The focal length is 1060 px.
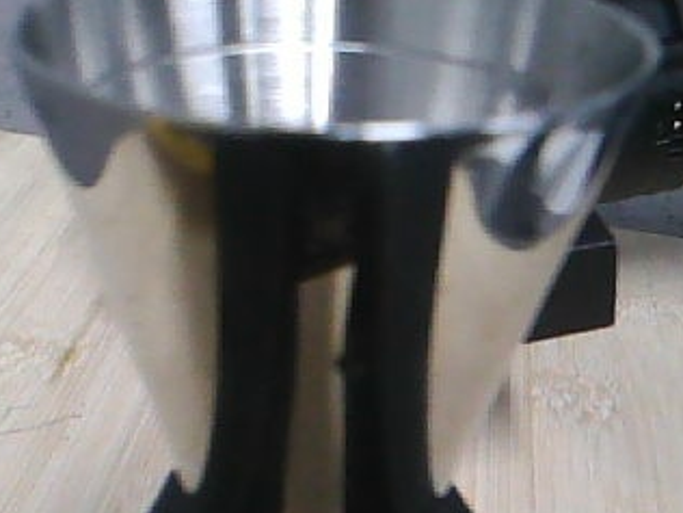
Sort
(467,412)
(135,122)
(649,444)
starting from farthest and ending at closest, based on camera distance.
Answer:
(649,444) > (467,412) > (135,122)

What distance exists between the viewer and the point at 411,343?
0.235 feet

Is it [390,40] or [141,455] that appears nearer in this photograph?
[390,40]

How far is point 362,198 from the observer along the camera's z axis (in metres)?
0.062

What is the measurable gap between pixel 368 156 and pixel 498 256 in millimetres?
15

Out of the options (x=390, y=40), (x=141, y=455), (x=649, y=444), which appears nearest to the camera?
(x=390, y=40)

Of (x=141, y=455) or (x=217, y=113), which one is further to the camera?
(x=141, y=455)

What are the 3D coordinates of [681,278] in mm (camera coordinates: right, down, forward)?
(94, 6, 298)

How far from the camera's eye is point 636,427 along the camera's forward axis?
241 millimetres

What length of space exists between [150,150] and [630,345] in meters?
0.223

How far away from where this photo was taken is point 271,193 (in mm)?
62

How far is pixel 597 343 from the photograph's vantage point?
26.7 centimetres

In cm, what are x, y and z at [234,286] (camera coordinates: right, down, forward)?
(-0.7, 0.2, 6.7)

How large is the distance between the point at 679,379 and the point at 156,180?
0.217m

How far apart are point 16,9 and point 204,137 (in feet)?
1.451

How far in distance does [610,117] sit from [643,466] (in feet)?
0.571

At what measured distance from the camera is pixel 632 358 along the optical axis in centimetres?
26.3

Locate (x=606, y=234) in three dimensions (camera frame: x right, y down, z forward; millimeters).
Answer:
(48, -4, 196)

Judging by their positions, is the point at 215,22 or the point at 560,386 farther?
the point at 560,386

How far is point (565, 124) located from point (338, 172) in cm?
1.6

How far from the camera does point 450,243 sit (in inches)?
2.62

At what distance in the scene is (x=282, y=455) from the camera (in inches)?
3.12

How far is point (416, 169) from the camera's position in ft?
0.201
